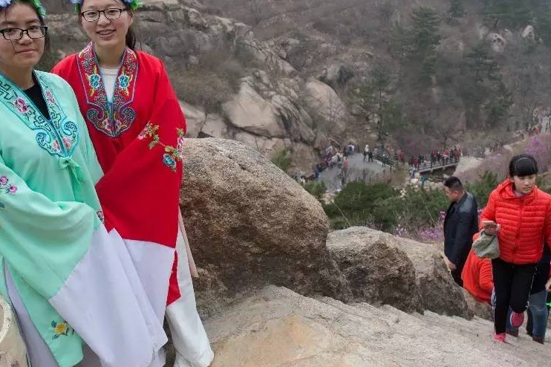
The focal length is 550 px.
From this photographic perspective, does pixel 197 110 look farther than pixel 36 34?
Yes

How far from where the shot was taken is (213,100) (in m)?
22.3

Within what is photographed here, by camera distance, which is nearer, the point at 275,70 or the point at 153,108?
the point at 153,108

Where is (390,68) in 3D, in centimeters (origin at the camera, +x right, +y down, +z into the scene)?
(656, -655, 3097)

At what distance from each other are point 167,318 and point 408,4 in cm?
3717

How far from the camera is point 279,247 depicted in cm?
280

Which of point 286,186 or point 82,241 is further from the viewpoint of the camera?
point 286,186

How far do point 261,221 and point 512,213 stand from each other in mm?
1506

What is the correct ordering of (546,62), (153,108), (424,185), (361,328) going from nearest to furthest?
(153,108) < (361,328) < (424,185) < (546,62)

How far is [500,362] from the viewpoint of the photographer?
264cm

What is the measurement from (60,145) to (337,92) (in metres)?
27.6

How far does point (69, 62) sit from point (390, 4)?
118 feet

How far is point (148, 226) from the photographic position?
1998 millimetres

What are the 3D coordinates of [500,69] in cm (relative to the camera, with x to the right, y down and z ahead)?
(1362, -688, 3253)

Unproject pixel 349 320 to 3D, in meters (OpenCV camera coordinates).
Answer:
(0.35, 0.65, 2.62)

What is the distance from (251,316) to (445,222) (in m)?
2.58

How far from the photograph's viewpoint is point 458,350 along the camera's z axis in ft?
8.71

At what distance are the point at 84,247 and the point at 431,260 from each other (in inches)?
122

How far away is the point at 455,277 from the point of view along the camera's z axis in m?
4.97

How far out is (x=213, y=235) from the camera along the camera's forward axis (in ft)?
8.83

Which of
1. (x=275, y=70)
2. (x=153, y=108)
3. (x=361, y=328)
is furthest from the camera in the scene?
(x=275, y=70)

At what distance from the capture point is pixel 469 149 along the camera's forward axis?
2665 cm

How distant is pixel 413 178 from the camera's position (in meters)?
21.0
